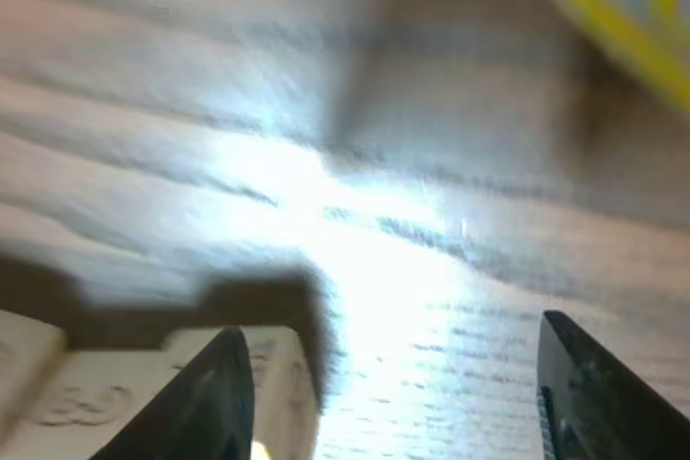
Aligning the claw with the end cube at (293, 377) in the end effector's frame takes 18 millimetres left and 27 millimetres down.
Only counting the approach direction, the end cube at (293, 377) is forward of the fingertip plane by 27 millimetres.
